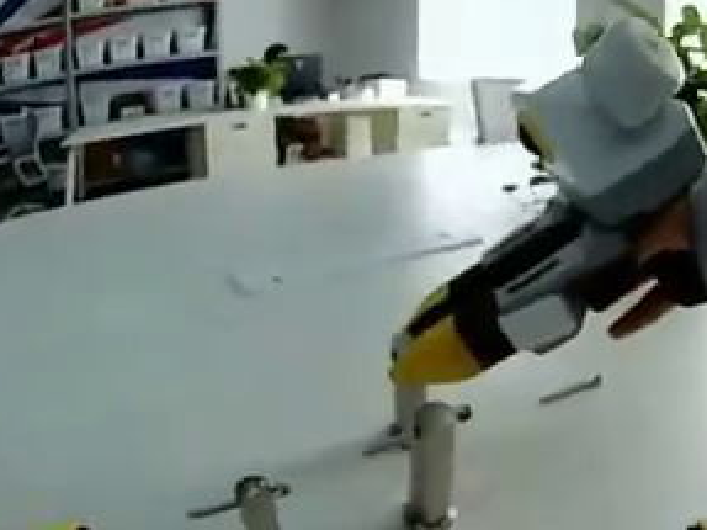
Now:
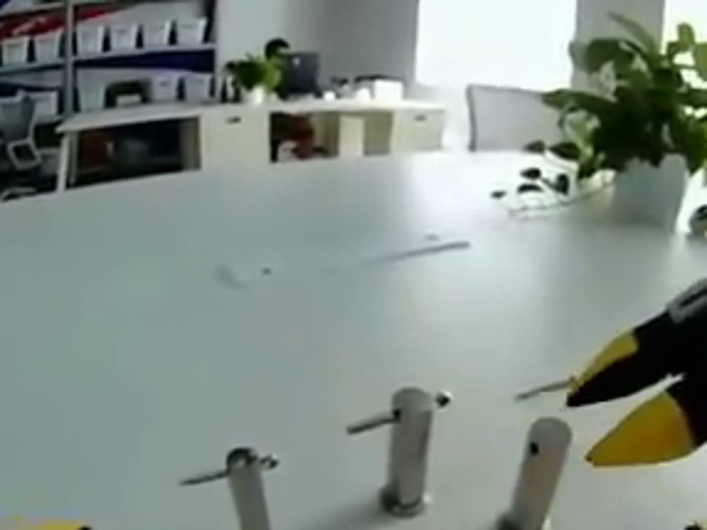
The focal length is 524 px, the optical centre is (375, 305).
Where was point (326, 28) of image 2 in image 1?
[327, 29]
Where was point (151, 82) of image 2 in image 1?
[154, 92]
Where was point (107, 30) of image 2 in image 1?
[107, 43]
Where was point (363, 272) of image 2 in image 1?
[375, 275]
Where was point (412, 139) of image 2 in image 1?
[419, 136]
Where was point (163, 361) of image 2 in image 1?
[173, 378]
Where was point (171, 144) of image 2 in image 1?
[178, 153]
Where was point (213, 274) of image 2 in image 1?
[221, 285]
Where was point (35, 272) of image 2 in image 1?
[41, 291]
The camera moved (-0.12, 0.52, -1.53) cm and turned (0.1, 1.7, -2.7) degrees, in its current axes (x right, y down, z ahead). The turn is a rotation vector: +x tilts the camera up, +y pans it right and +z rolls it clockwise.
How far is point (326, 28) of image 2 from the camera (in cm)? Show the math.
In image 1: (327, 29)
Lens distortion: too large to triangulate
Depth: about 526.3 cm
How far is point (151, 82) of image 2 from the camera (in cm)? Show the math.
In image 1: (154, 92)
Lens distortion: too large to triangulate
Depth: about 446.8 cm
